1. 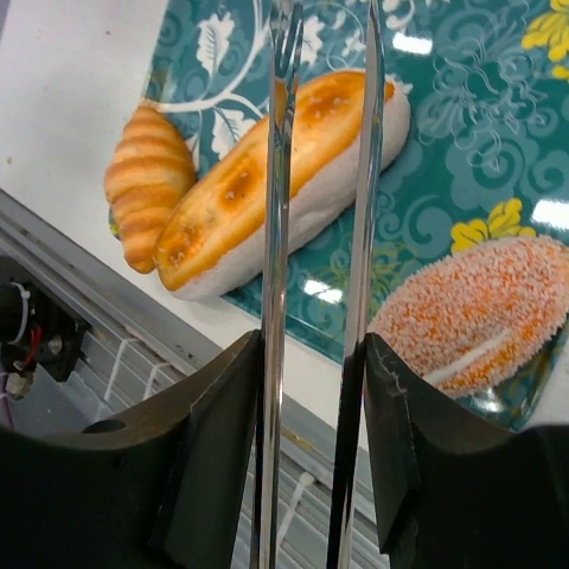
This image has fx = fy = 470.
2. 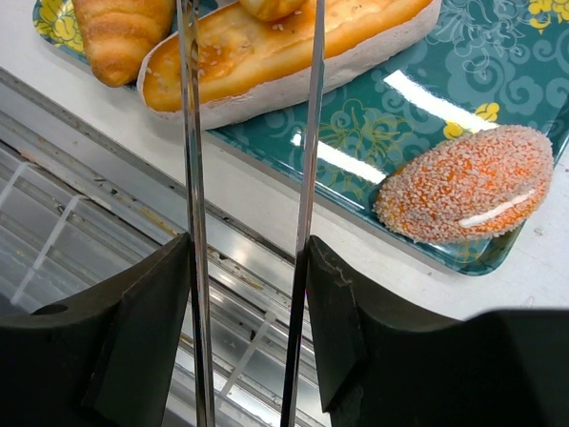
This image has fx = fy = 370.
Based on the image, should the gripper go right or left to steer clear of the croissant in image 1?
right
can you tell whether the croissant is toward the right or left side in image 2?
left
